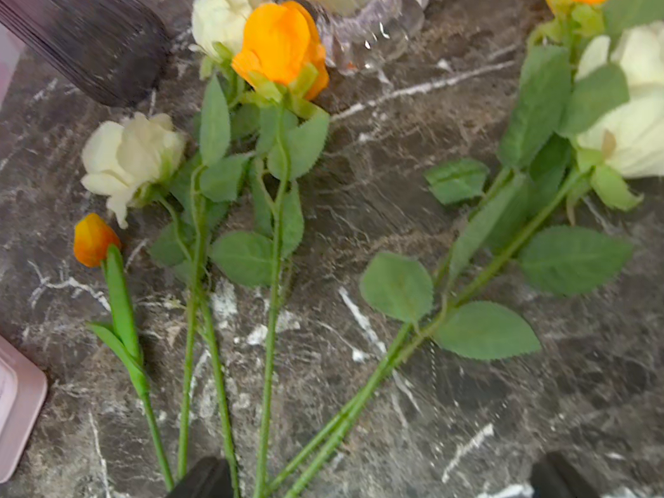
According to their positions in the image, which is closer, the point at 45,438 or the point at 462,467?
the point at 462,467

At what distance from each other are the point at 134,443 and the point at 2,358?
0.530ft

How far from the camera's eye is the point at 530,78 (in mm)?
224

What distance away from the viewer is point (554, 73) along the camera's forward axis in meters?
0.21

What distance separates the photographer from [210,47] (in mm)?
357

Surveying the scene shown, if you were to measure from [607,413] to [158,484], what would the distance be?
29.0cm

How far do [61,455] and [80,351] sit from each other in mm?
77

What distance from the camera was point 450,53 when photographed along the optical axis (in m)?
0.29

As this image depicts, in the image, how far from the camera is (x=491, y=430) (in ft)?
0.70

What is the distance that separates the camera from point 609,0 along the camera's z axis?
20.7 cm

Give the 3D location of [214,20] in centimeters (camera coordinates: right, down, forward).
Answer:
(-9.3, -17.4, 35.4)

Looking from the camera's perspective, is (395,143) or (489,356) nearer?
(489,356)

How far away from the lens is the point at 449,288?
0.24 metres

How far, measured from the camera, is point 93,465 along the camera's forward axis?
351 mm

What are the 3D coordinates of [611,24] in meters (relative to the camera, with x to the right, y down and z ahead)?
(0.141, -0.106, 0.199)

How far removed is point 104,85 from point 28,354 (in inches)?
9.85

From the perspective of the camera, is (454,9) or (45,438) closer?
(454,9)

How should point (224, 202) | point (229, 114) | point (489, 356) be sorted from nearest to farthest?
point (489, 356)
point (229, 114)
point (224, 202)

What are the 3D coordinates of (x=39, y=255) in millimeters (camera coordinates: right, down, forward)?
(-300, 6, 476)

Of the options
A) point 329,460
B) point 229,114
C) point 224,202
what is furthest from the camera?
point 224,202

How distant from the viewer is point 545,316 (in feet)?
0.70

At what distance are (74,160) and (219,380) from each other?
329mm

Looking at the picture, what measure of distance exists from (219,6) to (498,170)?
25.7cm
